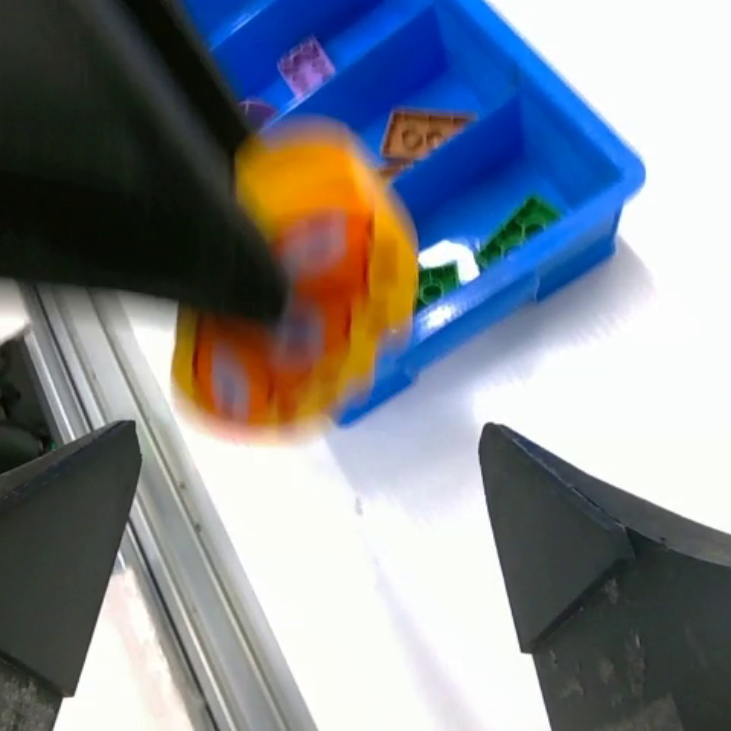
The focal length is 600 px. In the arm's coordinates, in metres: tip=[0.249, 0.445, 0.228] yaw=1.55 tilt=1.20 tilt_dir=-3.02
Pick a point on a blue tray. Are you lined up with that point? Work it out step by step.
Blue tray: pixel (402, 54)
Where the gripper would land if it went straight down: (306, 437)
Error right in the image ≈ -0.002 m
Error up in the image ≈ 0.257 m
Image right, in the arm's axes = (cos(yaw), sin(yaw)) = (cos(1.55), sin(1.55)) = (0.021, 1.000)
Image up, in the arm's axes = (-sin(yaw), cos(yaw)) = (-1.000, 0.021)
Move = error right × image right + error up × image up = -0.002 × (0.021, 1.000) + 0.257 × (-1.000, 0.021) = (-0.257, 0.003) m
New position = tip + move = (0.249, 0.445) + (-0.257, 0.003) = (-0.008, 0.448) m
Length of the move = √((-0.257)² + 0.003²) = 0.257 m
Lined up (within 0.02 m)? 0.257 ≥ 0.02, so no
